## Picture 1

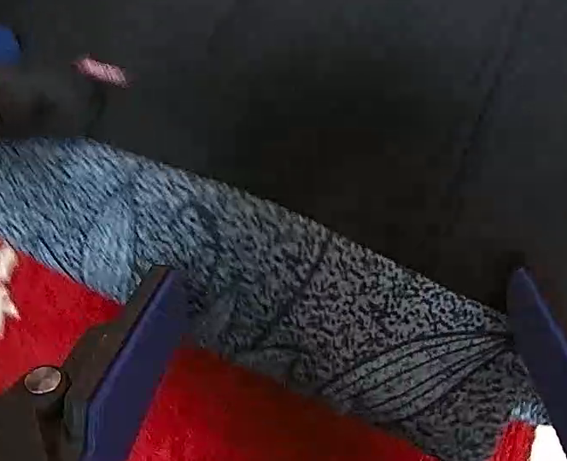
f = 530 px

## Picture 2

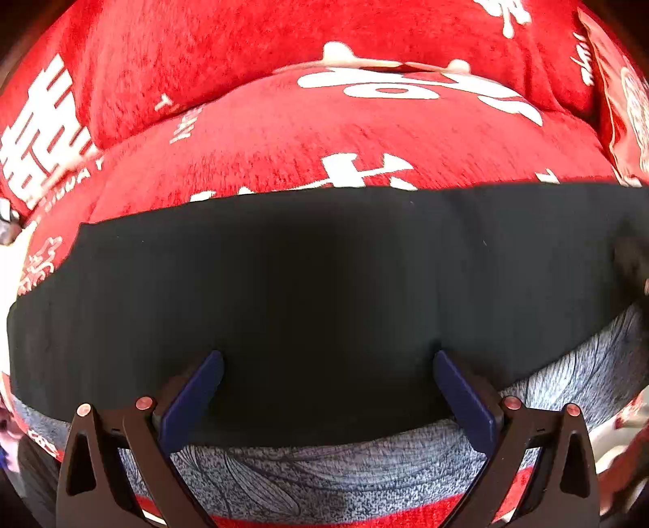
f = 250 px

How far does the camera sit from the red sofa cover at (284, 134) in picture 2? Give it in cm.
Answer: It's about 20 centimetres away.
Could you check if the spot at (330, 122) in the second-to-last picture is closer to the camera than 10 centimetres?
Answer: no
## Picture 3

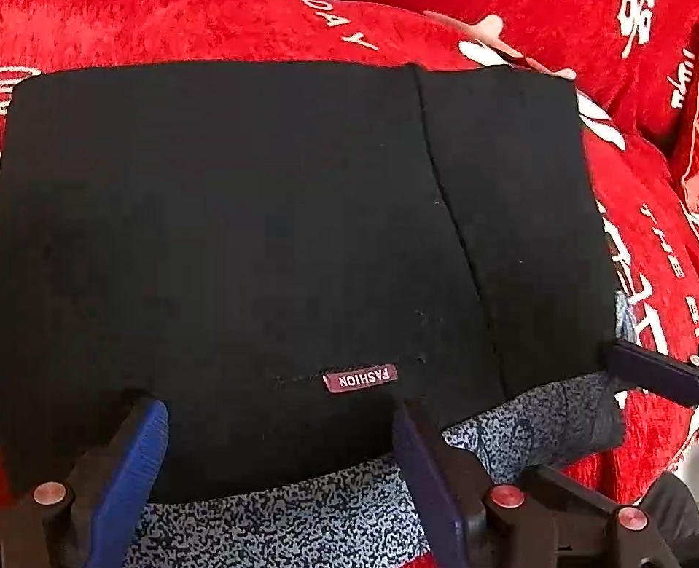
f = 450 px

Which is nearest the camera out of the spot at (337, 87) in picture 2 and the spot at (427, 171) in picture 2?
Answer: I'd say the spot at (427, 171) in picture 2.
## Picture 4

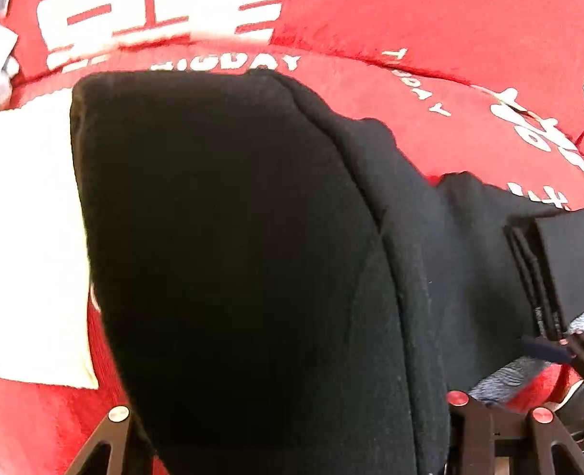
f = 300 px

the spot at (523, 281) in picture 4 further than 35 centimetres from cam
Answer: no
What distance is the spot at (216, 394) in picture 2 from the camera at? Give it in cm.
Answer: I'd estimate 10 centimetres.
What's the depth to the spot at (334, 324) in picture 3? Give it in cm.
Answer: Somewhere near 14 centimetres.
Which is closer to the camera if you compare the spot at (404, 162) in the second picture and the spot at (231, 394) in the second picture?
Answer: The nearer one is the spot at (231, 394) in the second picture.
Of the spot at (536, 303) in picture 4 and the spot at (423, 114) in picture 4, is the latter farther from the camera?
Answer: yes
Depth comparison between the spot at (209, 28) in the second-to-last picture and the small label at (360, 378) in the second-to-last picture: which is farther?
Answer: That's the spot at (209, 28) in the second-to-last picture.
